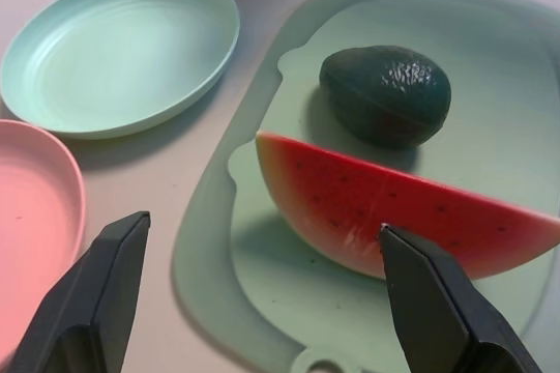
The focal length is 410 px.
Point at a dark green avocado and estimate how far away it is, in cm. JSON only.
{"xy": [388, 92], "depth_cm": 22.7}
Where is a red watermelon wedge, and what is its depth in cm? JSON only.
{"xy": [335, 198], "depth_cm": 18.2}
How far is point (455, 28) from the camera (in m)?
0.31
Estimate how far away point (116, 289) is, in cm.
9.5
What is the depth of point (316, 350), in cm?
19.1
